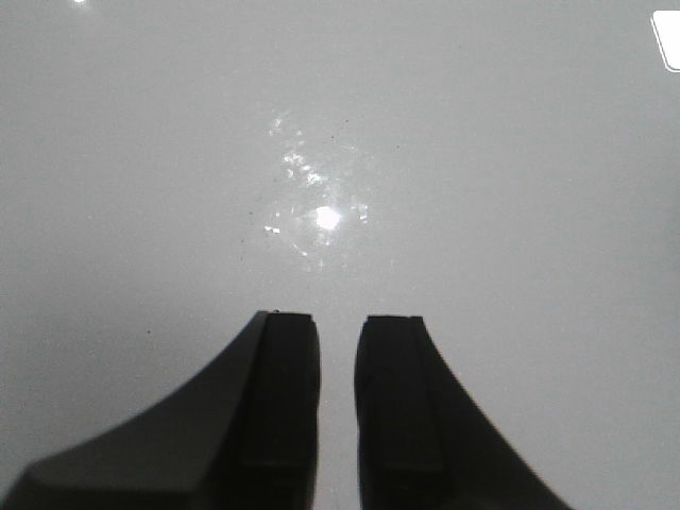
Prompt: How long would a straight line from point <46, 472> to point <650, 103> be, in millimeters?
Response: 425

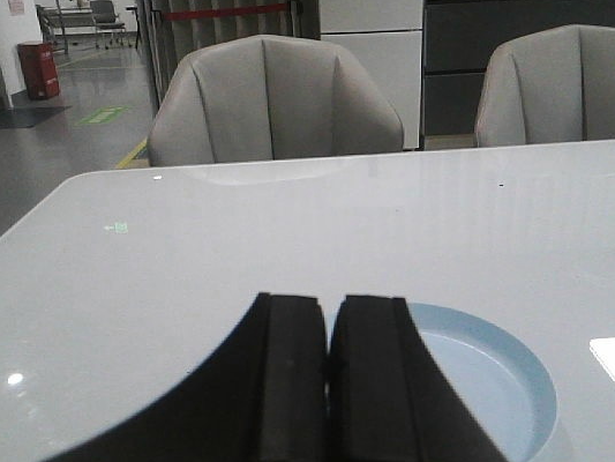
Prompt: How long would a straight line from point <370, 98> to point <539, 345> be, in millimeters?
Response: 751

